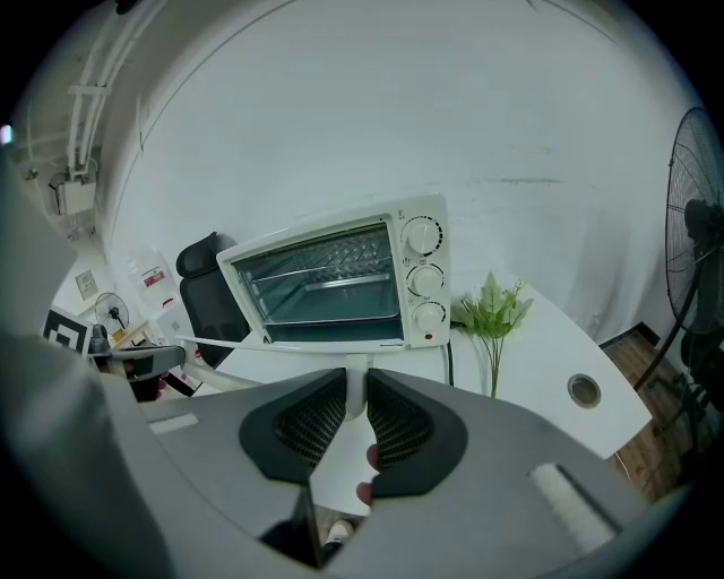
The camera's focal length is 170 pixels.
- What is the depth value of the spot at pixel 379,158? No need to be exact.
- The spot at pixel 379,158 sits about 0.45 metres away.
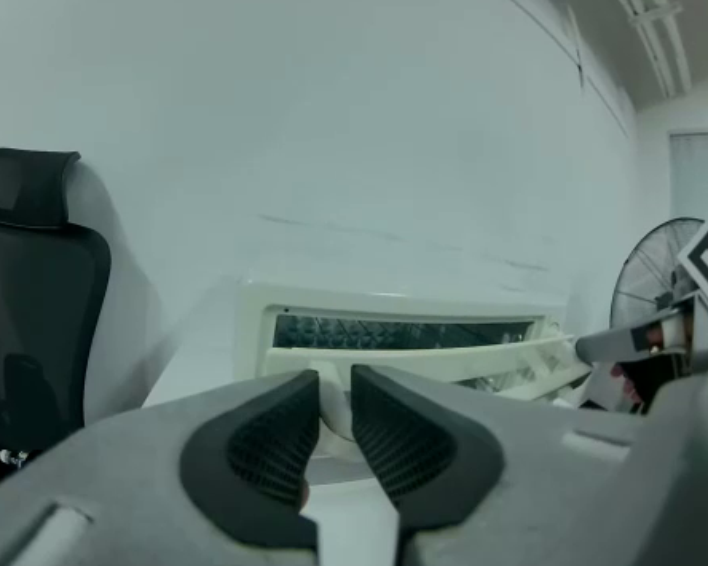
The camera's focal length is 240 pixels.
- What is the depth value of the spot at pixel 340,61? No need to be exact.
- The spot at pixel 340,61 sits about 0.40 metres away.
